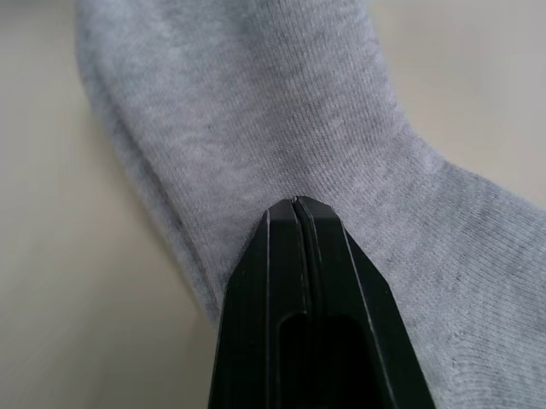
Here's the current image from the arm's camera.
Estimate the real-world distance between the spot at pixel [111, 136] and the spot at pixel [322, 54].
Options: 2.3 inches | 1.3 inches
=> 2.3 inches
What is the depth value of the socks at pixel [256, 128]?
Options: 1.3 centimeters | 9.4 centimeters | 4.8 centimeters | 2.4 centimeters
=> 9.4 centimeters
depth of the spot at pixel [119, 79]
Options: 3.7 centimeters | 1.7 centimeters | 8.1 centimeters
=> 8.1 centimeters
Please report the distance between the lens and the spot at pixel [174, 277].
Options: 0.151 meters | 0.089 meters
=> 0.089 meters
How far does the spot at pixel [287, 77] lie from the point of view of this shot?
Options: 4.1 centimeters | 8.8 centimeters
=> 8.8 centimeters
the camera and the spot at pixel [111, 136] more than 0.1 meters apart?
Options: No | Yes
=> No
